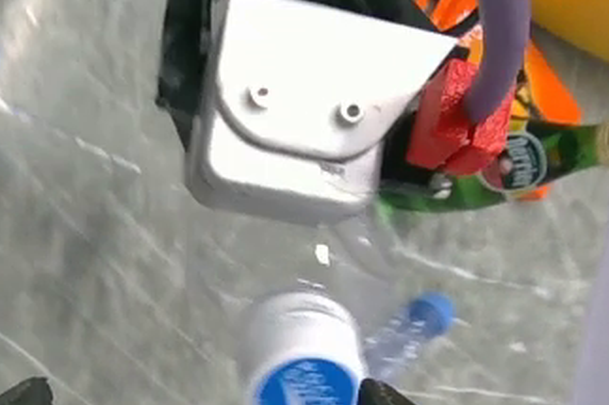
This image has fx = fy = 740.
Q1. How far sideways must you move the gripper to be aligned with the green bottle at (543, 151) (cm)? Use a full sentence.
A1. Taken left-right from the claw, the green bottle at (543, 151) is located 19.9 centimeters right.

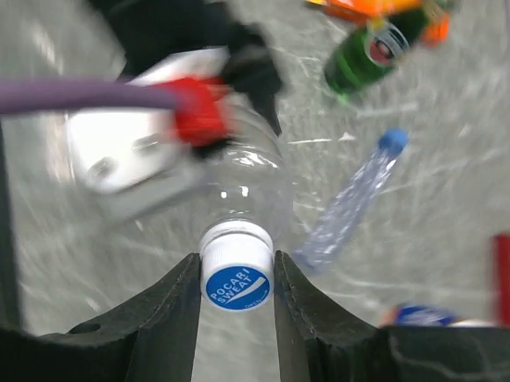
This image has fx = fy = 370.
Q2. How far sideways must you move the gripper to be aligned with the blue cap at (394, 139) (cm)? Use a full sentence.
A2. Taken left-right from the claw, the blue cap at (394, 139) is located 19.3 centimeters right.

